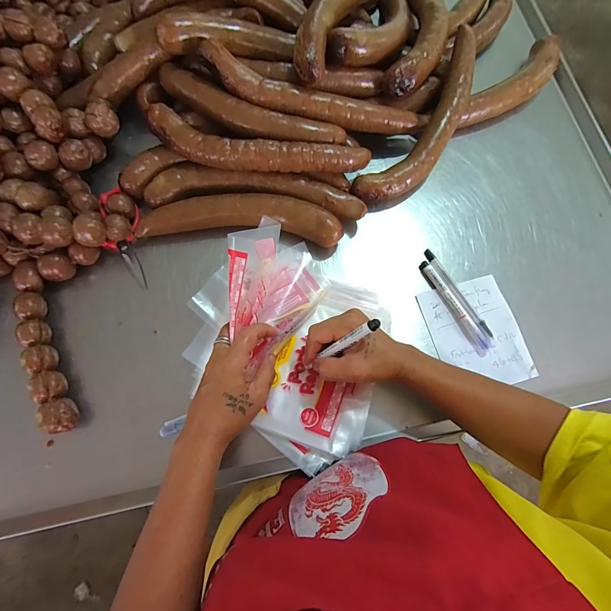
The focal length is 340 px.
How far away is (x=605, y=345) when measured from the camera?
0.44 metres

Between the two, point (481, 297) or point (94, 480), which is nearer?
point (94, 480)

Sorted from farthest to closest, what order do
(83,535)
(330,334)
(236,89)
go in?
(83,535)
(236,89)
(330,334)

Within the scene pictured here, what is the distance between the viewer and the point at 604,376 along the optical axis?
1.391 ft

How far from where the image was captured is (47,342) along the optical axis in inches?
15.51

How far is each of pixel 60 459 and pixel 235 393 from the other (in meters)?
0.23

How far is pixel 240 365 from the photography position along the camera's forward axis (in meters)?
0.33

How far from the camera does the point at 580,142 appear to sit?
19.99 inches

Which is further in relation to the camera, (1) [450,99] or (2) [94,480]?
(1) [450,99]

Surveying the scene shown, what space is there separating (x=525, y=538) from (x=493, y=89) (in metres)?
0.55

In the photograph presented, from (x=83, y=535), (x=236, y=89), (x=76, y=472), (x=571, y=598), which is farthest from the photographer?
(x=83, y=535)

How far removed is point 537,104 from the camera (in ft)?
1.70

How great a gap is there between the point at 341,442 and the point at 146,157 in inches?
16.87

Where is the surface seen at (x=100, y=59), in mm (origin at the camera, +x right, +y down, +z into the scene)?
(-304, -365, 498)

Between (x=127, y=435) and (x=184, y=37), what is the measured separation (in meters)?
0.49

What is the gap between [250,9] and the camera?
17.59 inches

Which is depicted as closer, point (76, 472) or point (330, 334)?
point (330, 334)

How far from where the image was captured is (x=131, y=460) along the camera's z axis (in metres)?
0.39

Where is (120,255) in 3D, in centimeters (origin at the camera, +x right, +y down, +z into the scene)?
(-24.2, -6.6, 43.8)

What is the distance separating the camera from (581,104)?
1.692 ft

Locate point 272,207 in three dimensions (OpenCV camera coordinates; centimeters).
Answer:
(-4.2, -12.5, 42.5)

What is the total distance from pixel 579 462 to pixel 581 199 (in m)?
0.38

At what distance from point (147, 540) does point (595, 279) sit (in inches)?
23.60
